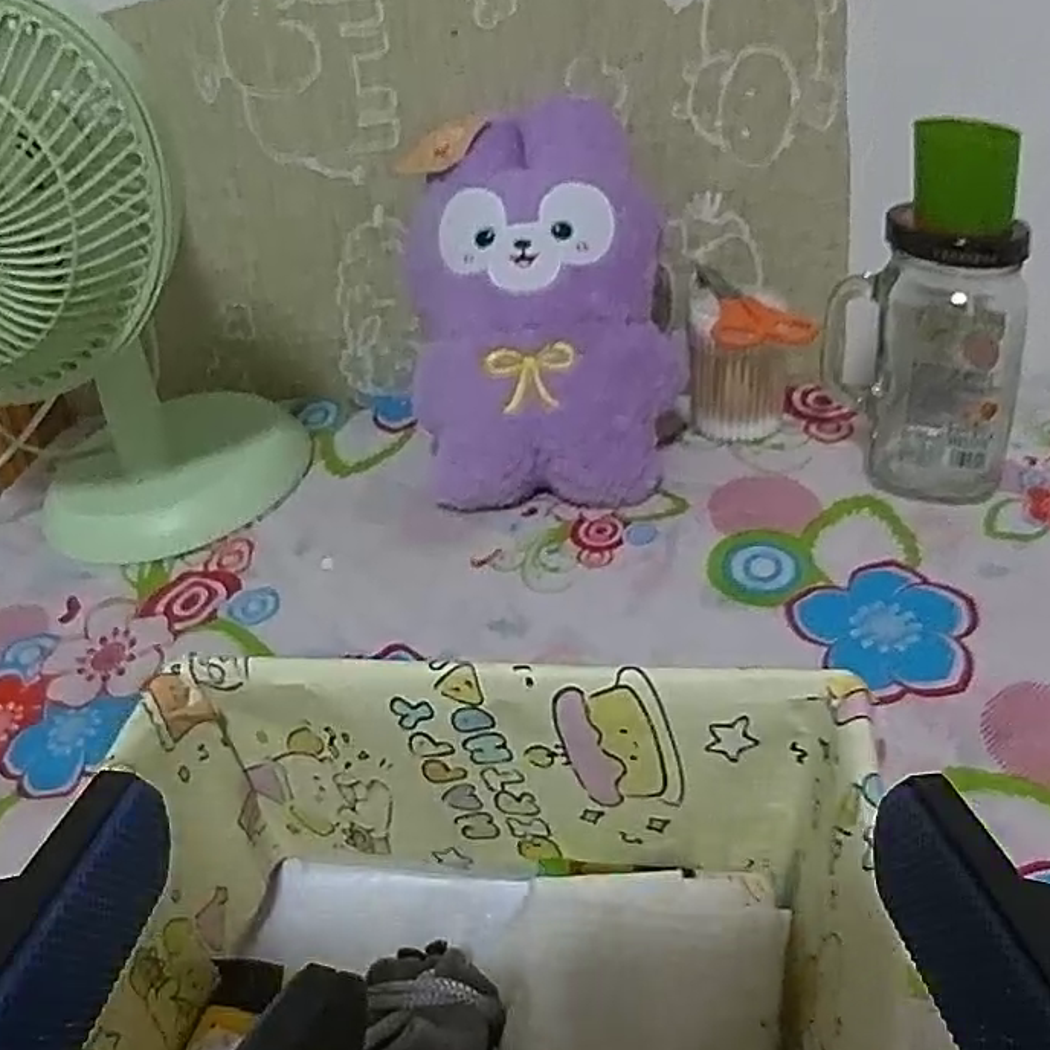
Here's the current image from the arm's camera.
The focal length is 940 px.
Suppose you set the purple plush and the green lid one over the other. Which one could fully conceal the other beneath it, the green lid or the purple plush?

The purple plush.

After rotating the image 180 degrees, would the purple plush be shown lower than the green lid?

No.

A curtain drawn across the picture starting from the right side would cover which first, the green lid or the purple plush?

The green lid.

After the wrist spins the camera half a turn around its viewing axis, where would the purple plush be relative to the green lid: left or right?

Right.

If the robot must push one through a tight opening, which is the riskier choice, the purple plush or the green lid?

The purple plush.

